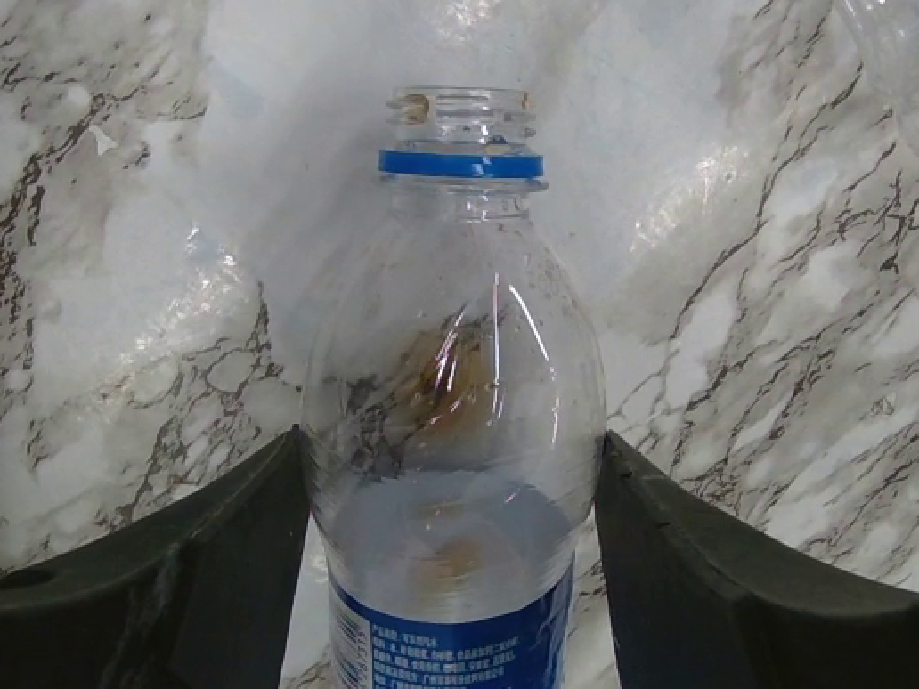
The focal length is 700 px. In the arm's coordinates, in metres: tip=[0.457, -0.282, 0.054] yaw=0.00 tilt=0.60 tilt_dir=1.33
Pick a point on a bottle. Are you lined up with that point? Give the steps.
Bottle: at (456, 410)
Spot straight below the gripper: (454, 448)
Error right in the image ≈ -0.002 m
Error up in the image ≈ 0.017 m
Image right, in the arm's axes = (cos(yaw), sin(yaw)) = (cos(0.00), sin(0.00)) = (1.000, 0.000)
Image up, in the arm's axes = (-sin(yaw), cos(yaw)) = (0.000, 1.000)
Move = error right · image right + error up · image up = -0.002 · (1.000, 0.000) + 0.017 · (0.000, 1.000) = (-0.002, 0.017) m
New position = tip + move = (0.457, -0.282) + (-0.002, 0.017) = (0.455, -0.265) m
Length of the move = √((-0.002)² + 0.017²) = 0.017 m
Lined up (within 0.02 m)? 0.017 < 0.02, so yes
